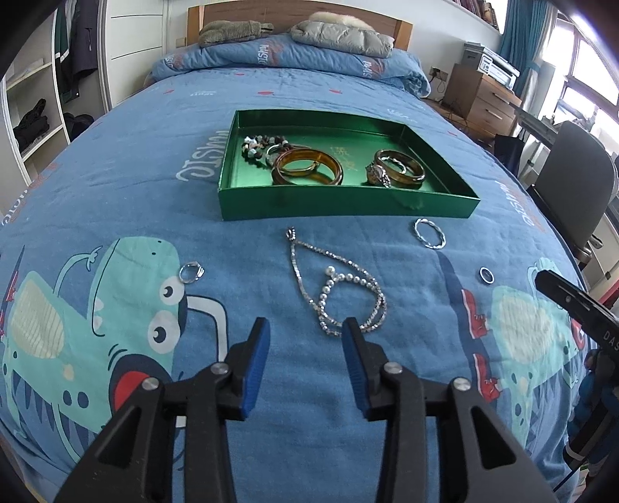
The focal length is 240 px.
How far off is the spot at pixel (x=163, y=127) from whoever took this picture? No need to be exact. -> 34 centimeters
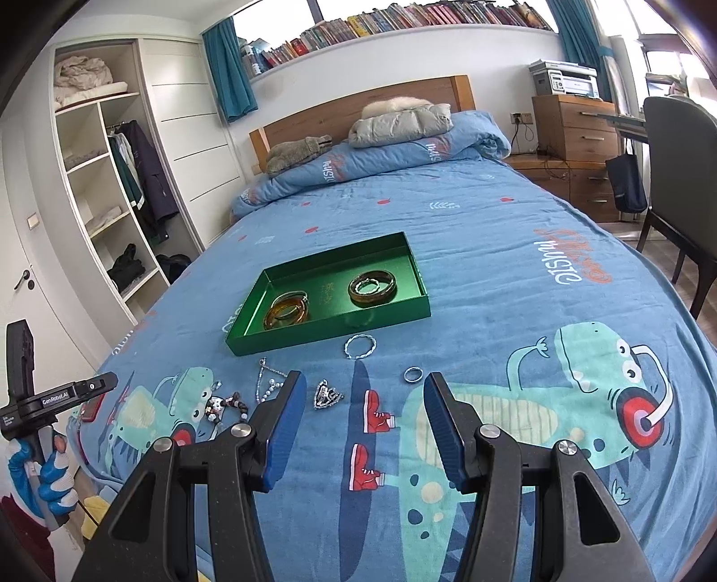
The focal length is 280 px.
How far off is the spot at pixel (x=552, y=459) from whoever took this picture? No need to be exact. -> 6 centimeters
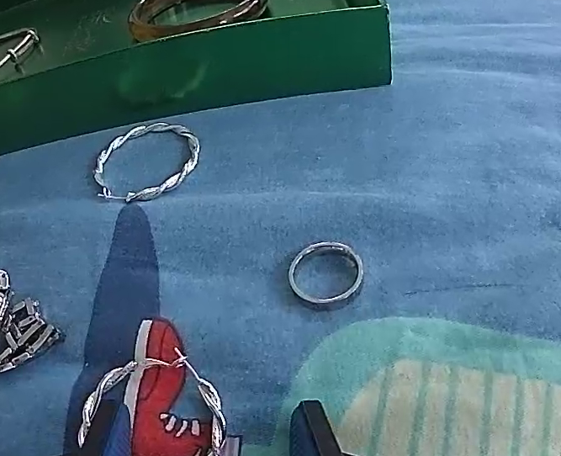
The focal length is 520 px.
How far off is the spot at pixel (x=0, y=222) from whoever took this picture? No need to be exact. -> 18 centimeters
